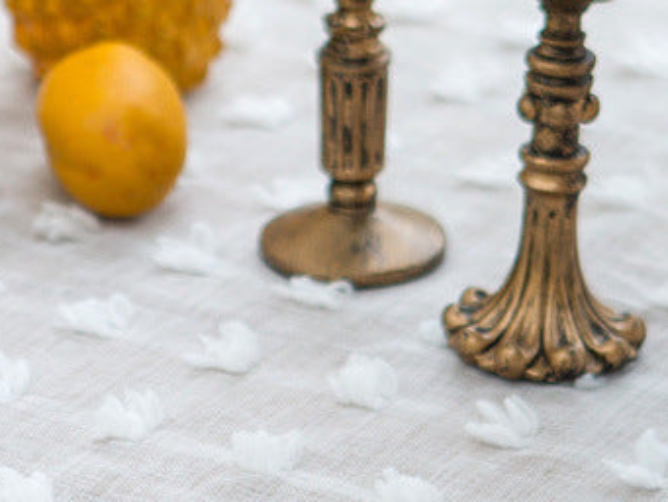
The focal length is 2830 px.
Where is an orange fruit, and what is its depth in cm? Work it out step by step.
Position in the image: (112, 128)
Opposite edges: (89, 46), (136, 214)
Size in the image = √((136 − 89)² + (214 − 46)²) = 174 px
Physical size ≈ 6.8 cm
Distance from the camera = focal length × physical size ÷ size in the image = 2830 × 6.8 ÷ 174 = 110.6 cm
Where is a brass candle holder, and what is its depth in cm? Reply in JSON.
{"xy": [555, 153], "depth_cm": 97.6}
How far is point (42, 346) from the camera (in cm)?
102.1
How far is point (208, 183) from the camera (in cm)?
114.1
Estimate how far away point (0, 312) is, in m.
1.044
